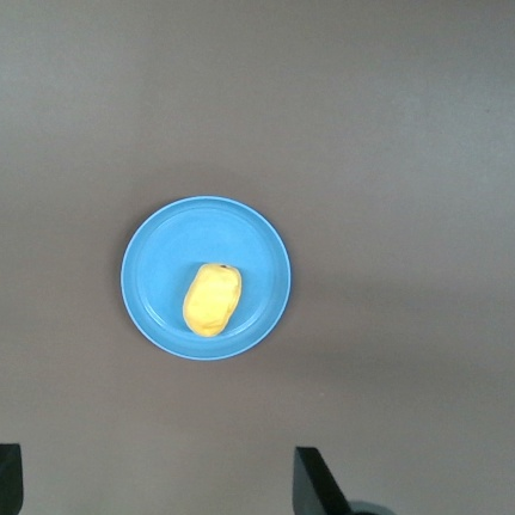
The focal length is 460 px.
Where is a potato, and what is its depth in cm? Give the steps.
Location: (210, 299)
Endpoints: (195, 332), (228, 266)
Size in pixels = √((228 - 195)² + (332 - 266)²) = 74 px
Real size ≈ 8.7 cm
Distance from the camera = focal length · real size / size in pixels = 460 · 8.7 / 74 = 54.1 cm
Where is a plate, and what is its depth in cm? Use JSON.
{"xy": [153, 257], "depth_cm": 54.8}
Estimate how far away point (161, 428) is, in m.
0.619
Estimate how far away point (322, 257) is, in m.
0.552
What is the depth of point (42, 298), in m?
0.571
